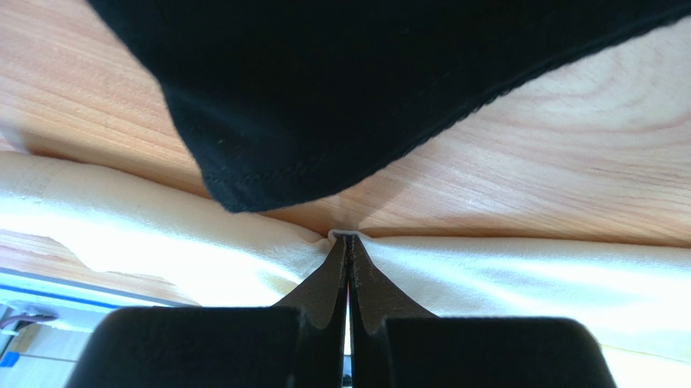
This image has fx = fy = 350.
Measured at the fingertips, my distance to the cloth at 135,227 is 82 millimetres.
